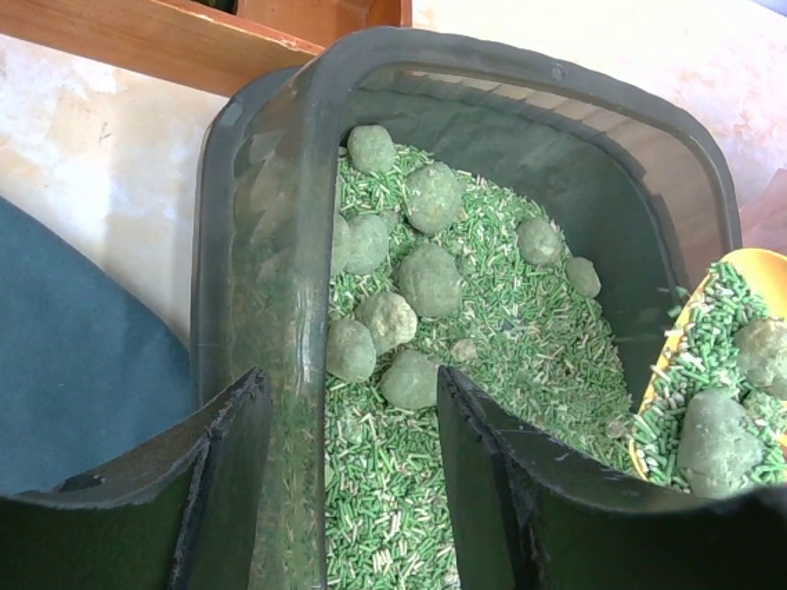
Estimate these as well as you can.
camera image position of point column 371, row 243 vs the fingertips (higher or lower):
higher
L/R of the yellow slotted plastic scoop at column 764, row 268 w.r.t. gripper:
right
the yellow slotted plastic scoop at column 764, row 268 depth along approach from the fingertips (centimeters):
4.9
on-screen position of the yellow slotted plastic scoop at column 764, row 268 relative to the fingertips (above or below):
above
